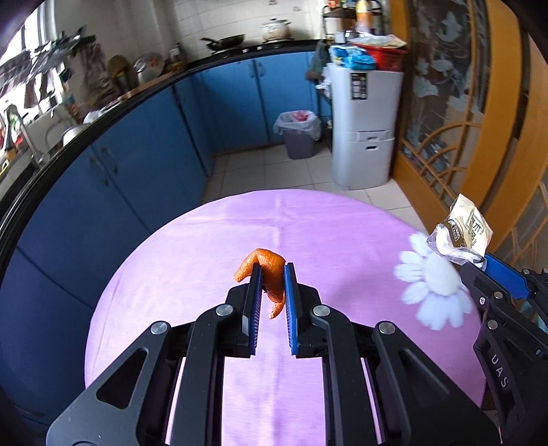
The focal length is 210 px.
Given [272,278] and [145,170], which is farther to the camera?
[145,170]

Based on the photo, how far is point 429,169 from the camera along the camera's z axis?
79.1cm

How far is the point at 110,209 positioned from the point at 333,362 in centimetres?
68.6

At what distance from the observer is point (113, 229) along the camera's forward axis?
506 millimetres

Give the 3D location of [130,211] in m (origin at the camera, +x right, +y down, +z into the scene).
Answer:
(-0.489, -0.030, 0.604)

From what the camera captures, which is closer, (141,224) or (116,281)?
(116,281)

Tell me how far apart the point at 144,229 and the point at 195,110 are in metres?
0.965

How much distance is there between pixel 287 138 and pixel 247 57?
26.11 inches

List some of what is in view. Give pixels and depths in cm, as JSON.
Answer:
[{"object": "orange peel", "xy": [269, 266], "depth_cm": 12.1}, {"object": "round purple table", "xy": [206, 247], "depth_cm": 28.5}]

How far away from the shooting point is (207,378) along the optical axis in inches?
1.76

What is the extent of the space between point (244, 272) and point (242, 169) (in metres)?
1.438

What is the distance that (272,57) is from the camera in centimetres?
110.9

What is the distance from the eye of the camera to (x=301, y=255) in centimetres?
25.2

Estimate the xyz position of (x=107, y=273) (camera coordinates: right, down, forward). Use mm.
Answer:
(-473, 150, 448)

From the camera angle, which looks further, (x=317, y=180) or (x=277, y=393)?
(x=317, y=180)

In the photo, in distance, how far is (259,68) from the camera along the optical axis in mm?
1158

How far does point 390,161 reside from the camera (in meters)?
1.072

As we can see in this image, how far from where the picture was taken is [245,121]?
145.6 cm
